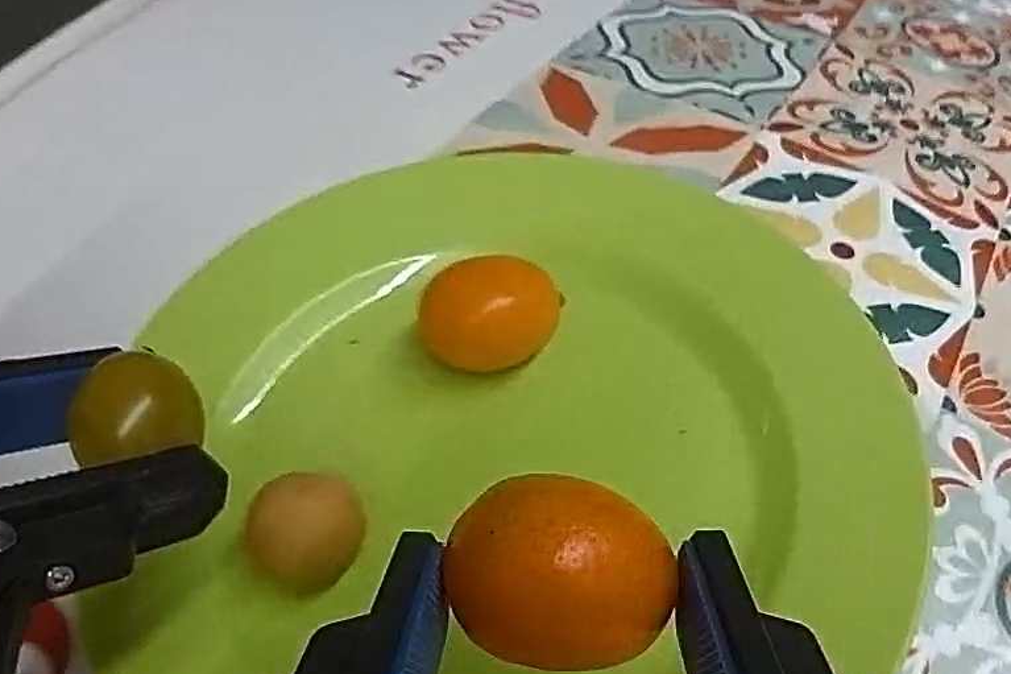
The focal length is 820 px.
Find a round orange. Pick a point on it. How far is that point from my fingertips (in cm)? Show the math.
Where the fingertips would meet: at (568, 558), depth: about 12.9 cm
Round orange: at (560, 578), depth: about 10.5 cm
Forward = object depth - fingertip depth = 10.5 - 12.9 = -2.4 cm
Right of the fingertips: about -0.1 cm
Down from the fingertips: about -0.4 cm
Total distance = sqrt(forward^2 + right^2 + down^2) = sqrt((-2.4)^2 + (-0.1)^2 + (-0.4)^2) = 2.4 cm
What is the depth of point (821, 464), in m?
0.193
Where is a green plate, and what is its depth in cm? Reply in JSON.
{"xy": [715, 381], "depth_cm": 22.0}
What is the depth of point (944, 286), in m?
0.251
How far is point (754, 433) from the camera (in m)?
0.208
